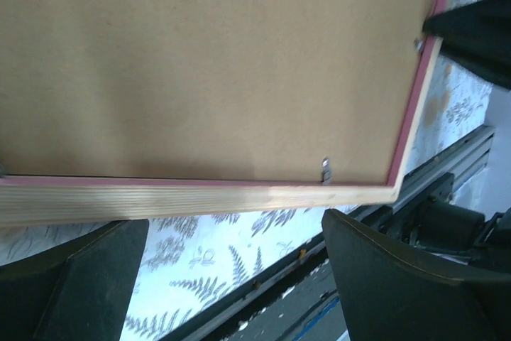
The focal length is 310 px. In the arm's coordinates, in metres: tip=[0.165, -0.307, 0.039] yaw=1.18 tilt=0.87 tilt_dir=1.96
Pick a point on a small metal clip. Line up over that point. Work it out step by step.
Small metal clip: pixel (327, 173)
Going straight down, the gripper lands at: (212, 200)
Gap right in the image ~ 0.114 m
Gap up in the image ~ -0.009 m (measured in the arm's xy plane; from this camera angle, the point appears above the landing spot)
Image right, in the arm's axes = (cos(yaw), sin(yaw)) = (cos(1.18), sin(1.18)) = (0.381, 0.925)
Image up, in the arm's axes = (-sin(yaw), cos(yaw)) = (-0.925, 0.381)
Move = gap right * image right + gap up * image up = 0.114 * (0.381, 0.925) + (-0.009) * (-0.925, 0.381) = (0.052, 0.102) m
New position = tip + move = (0.165, -0.307) + (0.052, 0.102) = (0.217, -0.205) m
Length of the move = sqrt(0.052**2 + 0.102**2) = 0.114 m
Lined up already (within 0.02 m)? 0.114 >= 0.02, so no
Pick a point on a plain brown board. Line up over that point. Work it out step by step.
Plain brown board: pixel (222, 89)
Going straight down, the gripper lands at: (212, 200)
Gap right in the image ~ 0.014 m
Gap up in the image ~ 0.057 m
Image right, in the arm's axes = (cos(yaw), sin(yaw)) = (cos(1.18), sin(1.18)) = (0.381, 0.925)
Image up, in the arm's axes = (-sin(yaw), cos(yaw)) = (-0.925, 0.381)
Move = gap right * image right + gap up * image up = 0.014 * (0.381, 0.925) + 0.057 * (-0.925, 0.381) = (-0.047, 0.035) m
New position = tip + move = (0.165, -0.307) + (-0.047, 0.035) = (0.118, -0.272) m
Length of the move = sqrt((-0.047)**2 + 0.035**2) = 0.059 m
Lined up already (within 0.02 m)? 0.059 >= 0.02, so no
